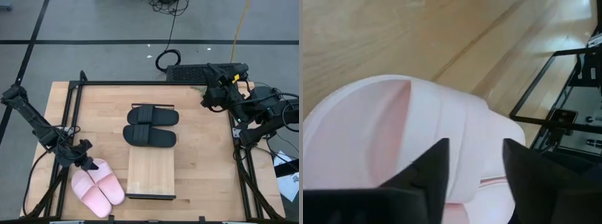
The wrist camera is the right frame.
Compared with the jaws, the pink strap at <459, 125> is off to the left.
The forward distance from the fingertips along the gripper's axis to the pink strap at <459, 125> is 0.048 m.
